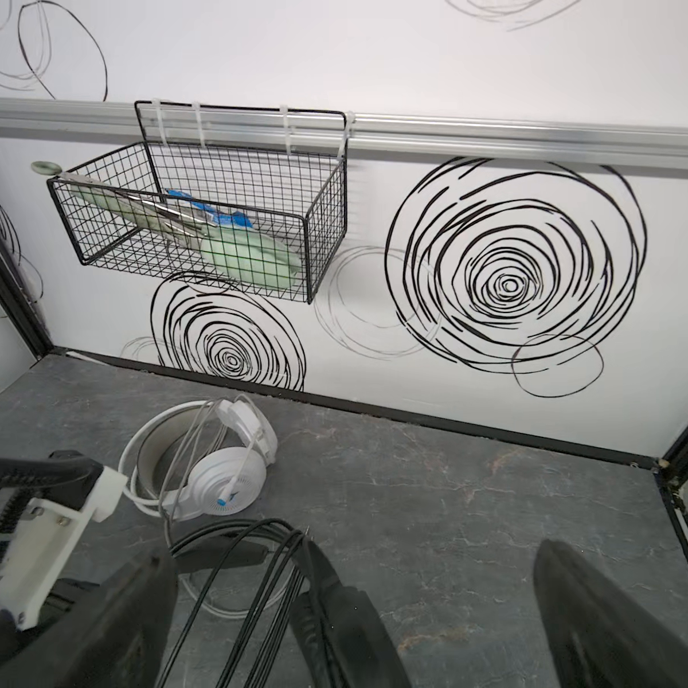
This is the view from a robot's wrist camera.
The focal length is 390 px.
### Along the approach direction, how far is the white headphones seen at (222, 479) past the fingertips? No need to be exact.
Approximately 296 millimetres

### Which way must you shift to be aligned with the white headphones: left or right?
Left

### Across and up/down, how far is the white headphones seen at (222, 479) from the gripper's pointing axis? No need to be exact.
Left 159 millimetres, then down 271 millimetres

